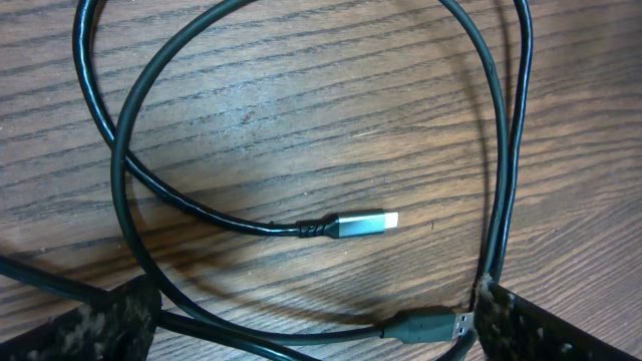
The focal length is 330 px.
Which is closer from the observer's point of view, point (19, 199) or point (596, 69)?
point (19, 199)

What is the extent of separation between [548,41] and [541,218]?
0.097 metres

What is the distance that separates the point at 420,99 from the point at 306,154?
2.41 inches

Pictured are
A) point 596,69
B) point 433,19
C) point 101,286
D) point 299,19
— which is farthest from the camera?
point 596,69

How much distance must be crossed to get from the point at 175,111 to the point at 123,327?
7.2 centimetres

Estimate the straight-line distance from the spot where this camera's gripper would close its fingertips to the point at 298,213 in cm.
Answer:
4.4

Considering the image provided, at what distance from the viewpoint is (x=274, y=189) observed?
0.130m

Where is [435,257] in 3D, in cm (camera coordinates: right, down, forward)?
(5.4, 3.6, 15.5)

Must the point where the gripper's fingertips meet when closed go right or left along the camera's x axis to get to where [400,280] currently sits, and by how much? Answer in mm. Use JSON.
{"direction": "right", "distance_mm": 37}

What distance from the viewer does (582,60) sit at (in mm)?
186

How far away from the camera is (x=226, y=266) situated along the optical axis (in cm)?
12.4

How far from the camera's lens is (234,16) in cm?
12.3

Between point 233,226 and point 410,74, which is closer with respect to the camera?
point 233,226

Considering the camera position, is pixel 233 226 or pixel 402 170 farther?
pixel 402 170

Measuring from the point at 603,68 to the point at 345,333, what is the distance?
212 mm

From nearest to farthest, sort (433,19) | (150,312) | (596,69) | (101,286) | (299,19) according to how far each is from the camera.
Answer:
(150,312) < (101,286) < (299,19) < (433,19) < (596,69)

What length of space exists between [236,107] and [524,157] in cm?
14.9

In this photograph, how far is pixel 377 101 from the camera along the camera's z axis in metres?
0.144

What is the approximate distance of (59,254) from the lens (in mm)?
107

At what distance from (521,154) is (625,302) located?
12.6 cm

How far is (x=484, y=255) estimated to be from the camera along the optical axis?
0.164 m

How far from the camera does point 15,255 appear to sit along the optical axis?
0.103m

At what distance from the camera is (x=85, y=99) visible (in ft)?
0.351

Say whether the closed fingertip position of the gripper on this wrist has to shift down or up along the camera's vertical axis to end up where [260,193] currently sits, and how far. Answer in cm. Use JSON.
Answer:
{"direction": "up", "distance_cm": 2.9}

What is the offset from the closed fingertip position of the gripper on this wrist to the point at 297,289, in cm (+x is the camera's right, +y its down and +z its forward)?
(-0.9, 1.1, 3.8)

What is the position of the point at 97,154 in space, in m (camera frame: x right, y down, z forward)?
(-0.076, -0.009, 0.110)

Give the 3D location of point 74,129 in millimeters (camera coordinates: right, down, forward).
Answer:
(-83, -17, 108)
